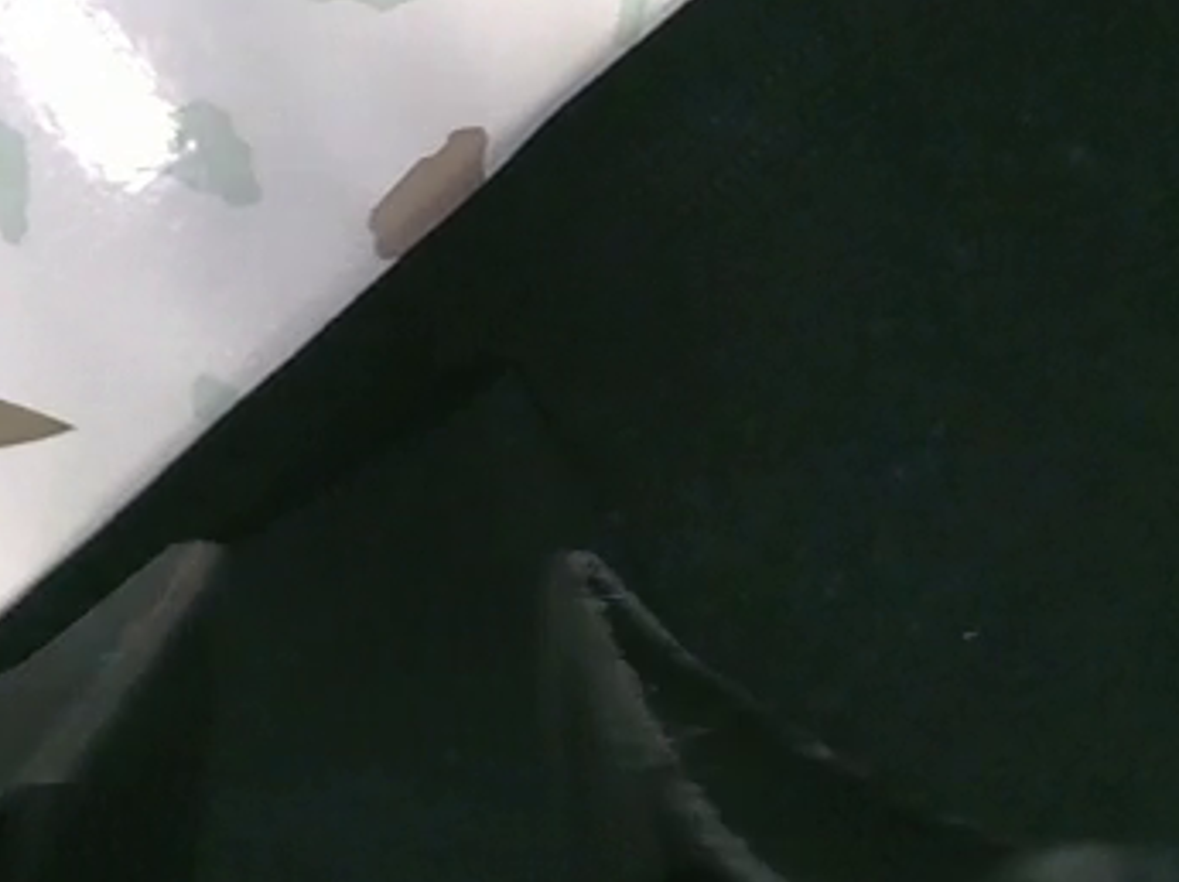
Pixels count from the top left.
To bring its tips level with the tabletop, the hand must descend 4.0 centimetres.
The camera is 17.4 centimetres above the tabletop.
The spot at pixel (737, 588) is 0.0 centimetres above the tabletop.
